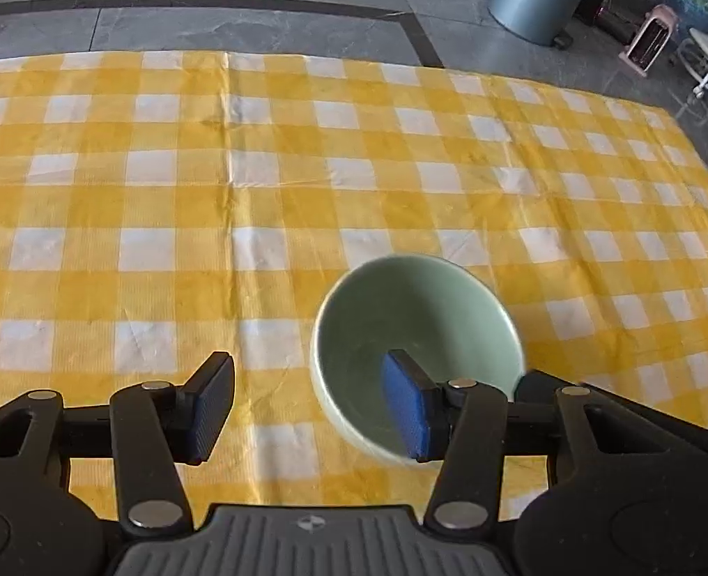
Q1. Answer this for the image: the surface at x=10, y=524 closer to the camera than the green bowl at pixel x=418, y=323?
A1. yep

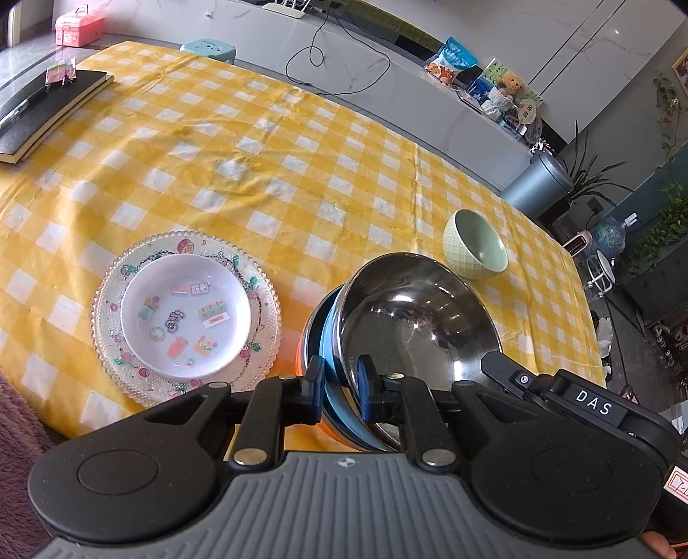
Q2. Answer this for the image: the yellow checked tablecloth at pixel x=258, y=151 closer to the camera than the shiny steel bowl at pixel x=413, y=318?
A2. nope

